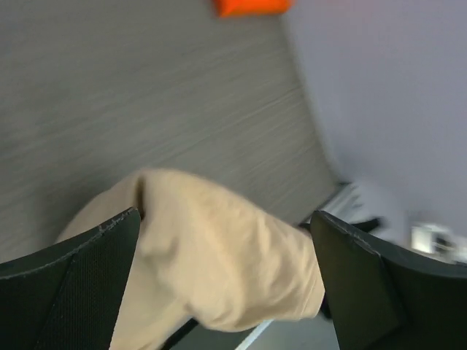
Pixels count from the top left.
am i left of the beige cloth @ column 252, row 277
yes
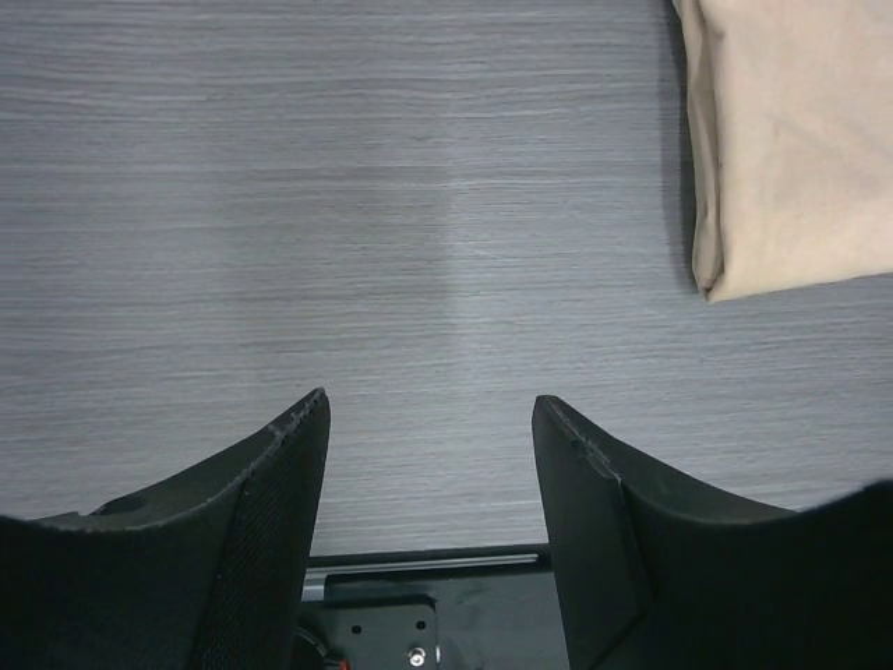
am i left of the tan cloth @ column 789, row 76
yes
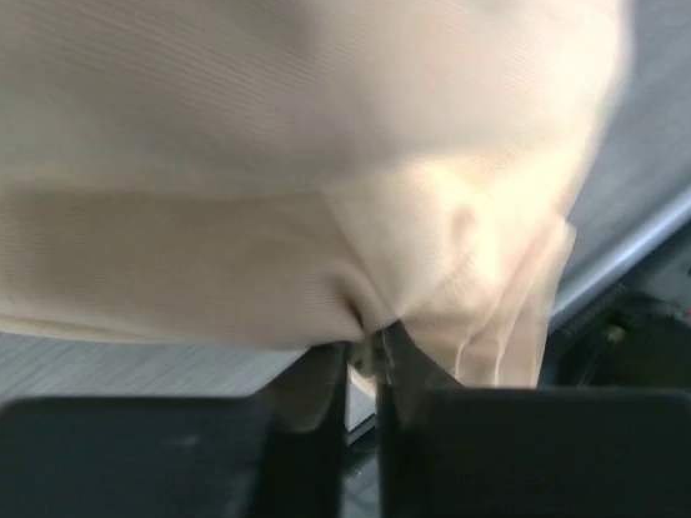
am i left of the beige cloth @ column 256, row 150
no
